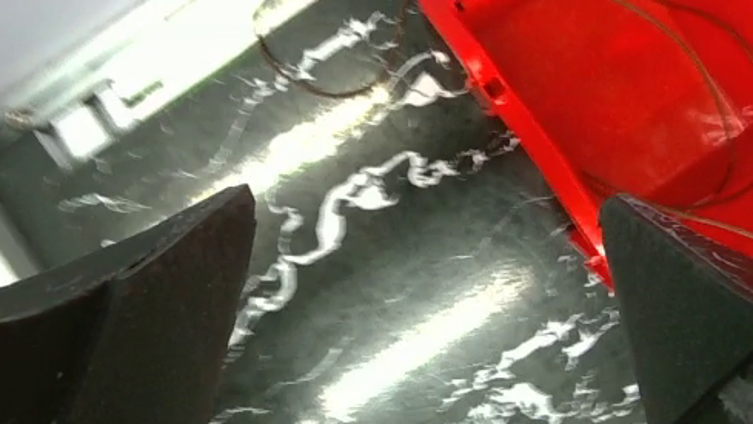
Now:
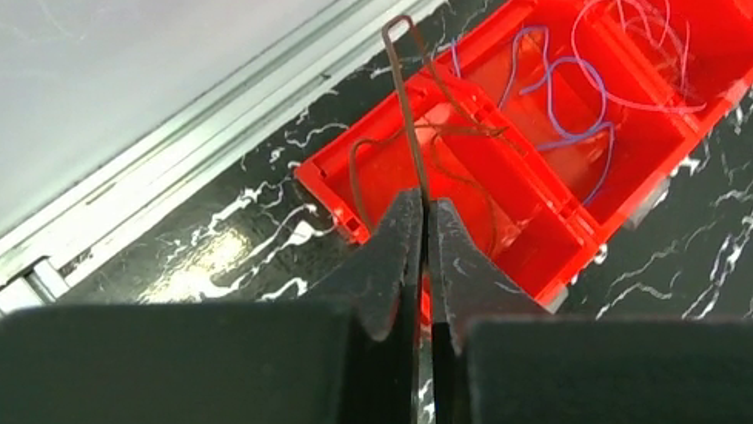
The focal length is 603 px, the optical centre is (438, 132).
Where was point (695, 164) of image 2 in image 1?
out of view
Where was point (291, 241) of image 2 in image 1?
[408, 100]
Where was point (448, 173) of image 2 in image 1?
[648, 29]
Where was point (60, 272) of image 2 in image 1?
[126, 101]
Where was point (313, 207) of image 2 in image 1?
[442, 56]
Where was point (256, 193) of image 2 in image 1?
[366, 28]
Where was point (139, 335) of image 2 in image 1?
on the gripper
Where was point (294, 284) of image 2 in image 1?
[407, 159]
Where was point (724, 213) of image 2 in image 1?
out of view
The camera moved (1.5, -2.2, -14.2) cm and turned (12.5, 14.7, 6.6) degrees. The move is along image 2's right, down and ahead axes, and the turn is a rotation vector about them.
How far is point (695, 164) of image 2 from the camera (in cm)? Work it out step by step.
In image 1: out of view, so can't triangulate
Estimated depth ≈ 53.7 cm
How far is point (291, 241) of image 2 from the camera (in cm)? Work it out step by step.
In image 1: (408, 100)
Lens distortion: small
Corrected for the turn = (408, 100) rotated by (-12.5, -14.7, -6.6) degrees = (250, 248)
Parallax in x = 250 - 291 = -41 px
Pixels from centre = 250 - 438 = -188 px
Depth = (focal length × move right - pixels from centre × move ahead) / parallax = (603 × 1.5 - (-188) × (-14.2)) / (-41) = (904.5 - 2669.6) / (-41) = -1765.1 / (-41) = 43.1 cm
